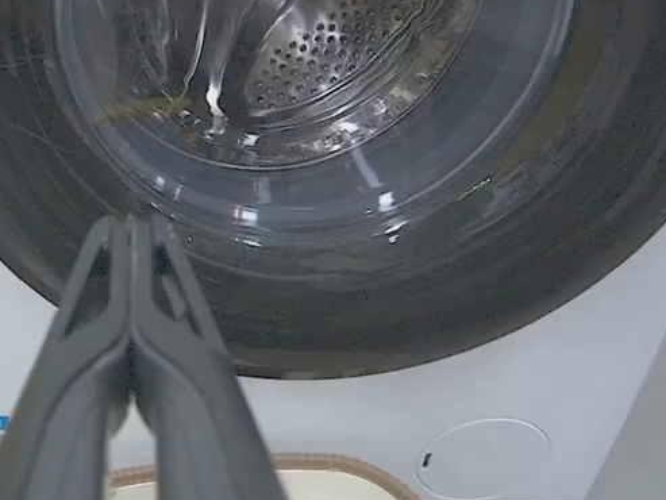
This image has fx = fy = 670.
<question>I wonder if the point at 273,207 is further away from the camera than the point at 103,103. Return a boolean.</question>
<answer>True</answer>
<question>How much farther away does the point at 593,315 sit than the point at 461,338 in centimeters? Leave out the unit.</question>
<answer>8.5</answer>
<question>Give me the direct distance from the point at 273,207 to the point at 401,177. (Unit: centimeters) Leave out the unit.</question>
<answer>9.3</answer>
<question>please estimate depth for the point at 401,177
(Unit: centimeters) Leave out the unit.</question>
<answer>50.1</answer>
<question>Work out how far the point at 466,131 is from the point at 581,46. (Unit: centimeters) Leave out the unit.</question>
<answer>9.1</answer>
<question>Let me know the depth of the point at 466,131. (Unit: centimeters) Leave out the unit.</question>
<answer>49.0</answer>
<question>What's the spatial distance between the point at 103,103 and the point at 593,315 in centimeters? Leave out the unit.</question>
<answer>40.6</answer>
